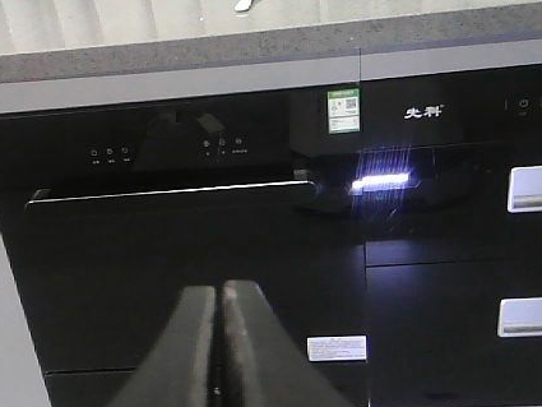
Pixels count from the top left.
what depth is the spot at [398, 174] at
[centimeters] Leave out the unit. 97.3
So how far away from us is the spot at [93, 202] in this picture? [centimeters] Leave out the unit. 96.7
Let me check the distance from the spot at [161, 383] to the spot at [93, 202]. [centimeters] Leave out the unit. 92.1
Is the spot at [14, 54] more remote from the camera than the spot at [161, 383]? Yes.
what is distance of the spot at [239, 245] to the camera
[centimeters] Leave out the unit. 102.9
